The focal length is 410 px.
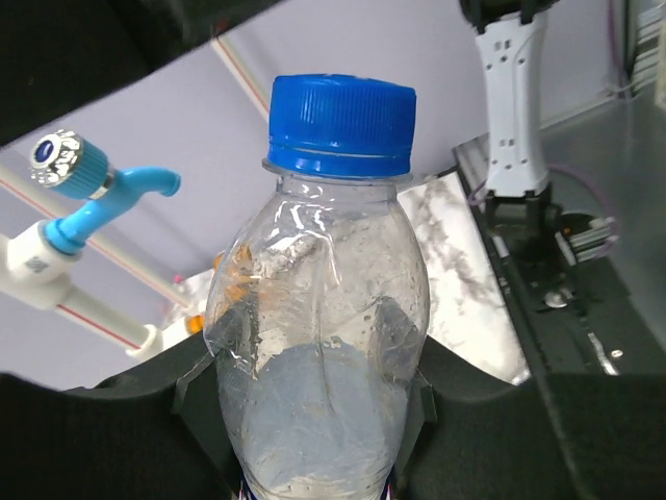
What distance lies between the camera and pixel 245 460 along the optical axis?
3.58 inches

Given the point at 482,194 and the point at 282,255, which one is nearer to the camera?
the point at 282,255

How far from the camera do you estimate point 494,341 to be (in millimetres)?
561

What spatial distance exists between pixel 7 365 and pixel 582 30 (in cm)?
106.6

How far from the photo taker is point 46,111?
0.130 m

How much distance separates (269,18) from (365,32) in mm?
156

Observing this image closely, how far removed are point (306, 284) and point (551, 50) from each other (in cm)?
77.4

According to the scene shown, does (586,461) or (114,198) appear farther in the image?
(114,198)

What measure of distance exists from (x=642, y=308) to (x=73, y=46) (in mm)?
602

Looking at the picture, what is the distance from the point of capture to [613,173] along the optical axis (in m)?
0.626

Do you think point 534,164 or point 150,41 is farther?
point 534,164

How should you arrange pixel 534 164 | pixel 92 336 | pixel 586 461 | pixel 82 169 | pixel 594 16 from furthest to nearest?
pixel 92 336 > pixel 594 16 > pixel 534 164 > pixel 82 169 > pixel 586 461

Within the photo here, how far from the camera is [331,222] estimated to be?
0.080 m

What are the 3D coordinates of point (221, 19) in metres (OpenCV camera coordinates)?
(-0.043, -0.089, 0.152)

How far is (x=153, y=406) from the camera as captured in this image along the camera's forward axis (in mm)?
60

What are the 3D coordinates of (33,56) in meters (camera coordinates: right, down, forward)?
(-0.096, -0.063, 0.128)

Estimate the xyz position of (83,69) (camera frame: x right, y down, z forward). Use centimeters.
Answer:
(-8.9, -6.6, 14.2)

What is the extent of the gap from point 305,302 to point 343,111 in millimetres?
37

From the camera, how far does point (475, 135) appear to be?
81.2 cm

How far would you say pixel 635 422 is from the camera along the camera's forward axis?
0.107ft

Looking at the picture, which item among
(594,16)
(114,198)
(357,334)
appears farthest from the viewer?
(594,16)

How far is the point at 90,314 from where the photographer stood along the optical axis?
0.335 meters
